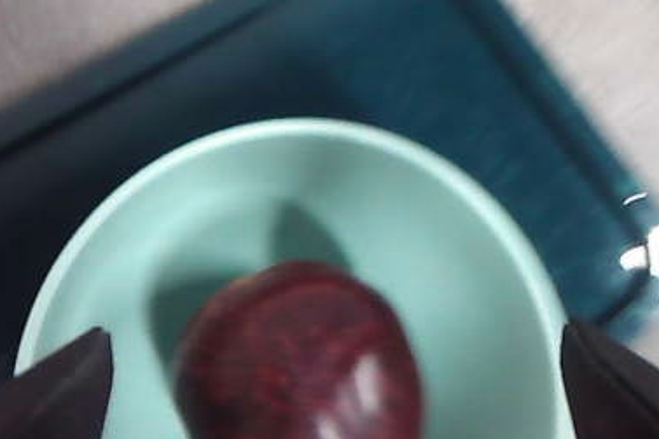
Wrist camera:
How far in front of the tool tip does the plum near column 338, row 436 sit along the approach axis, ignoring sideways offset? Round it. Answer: 3 centimeters.
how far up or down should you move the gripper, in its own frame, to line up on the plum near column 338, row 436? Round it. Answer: 4 centimeters down.
